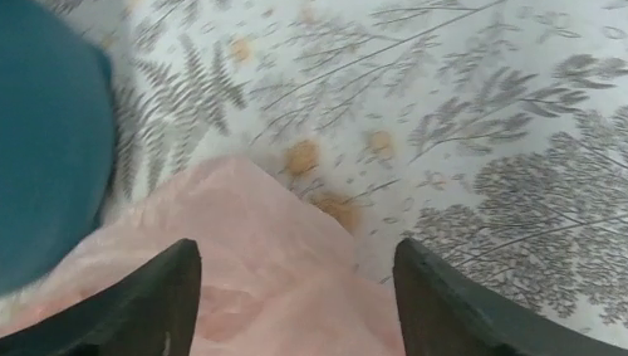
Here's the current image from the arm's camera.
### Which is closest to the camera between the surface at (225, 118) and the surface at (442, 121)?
That's the surface at (442, 121).

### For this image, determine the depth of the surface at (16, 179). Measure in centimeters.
26.3 cm.

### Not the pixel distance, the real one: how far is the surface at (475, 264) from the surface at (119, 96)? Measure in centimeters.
Approximately 25.0 cm.

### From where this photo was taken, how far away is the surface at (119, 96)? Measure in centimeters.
It's roughly 36.2 cm from the lens.

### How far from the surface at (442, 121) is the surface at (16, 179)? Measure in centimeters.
I'd say 21.6 cm.

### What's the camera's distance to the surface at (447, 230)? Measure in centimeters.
The surface at (447, 230) sits about 27.5 cm away.

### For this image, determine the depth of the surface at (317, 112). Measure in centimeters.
Approximately 30.9 cm.

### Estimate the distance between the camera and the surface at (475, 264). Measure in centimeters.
Somewhere near 26.8 cm.

